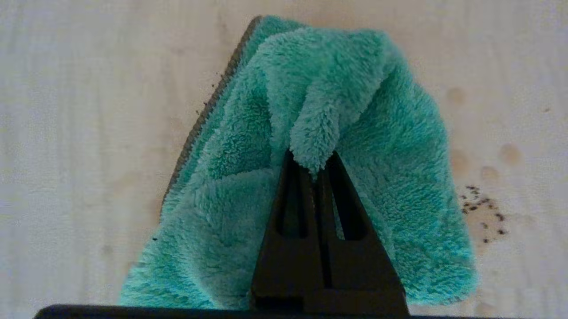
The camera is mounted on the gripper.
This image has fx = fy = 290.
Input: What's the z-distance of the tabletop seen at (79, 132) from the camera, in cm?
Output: About 18.3 cm from the camera.
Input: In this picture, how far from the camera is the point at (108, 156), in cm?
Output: About 18.2 cm from the camera.
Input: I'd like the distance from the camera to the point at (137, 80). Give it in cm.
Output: Its depth is about 18.9 cm.
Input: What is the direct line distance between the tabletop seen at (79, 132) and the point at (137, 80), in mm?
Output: Approximately 49 mm.
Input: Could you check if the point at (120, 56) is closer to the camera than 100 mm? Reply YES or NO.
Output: NO
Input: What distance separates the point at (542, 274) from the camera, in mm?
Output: 190 mm, roughly.
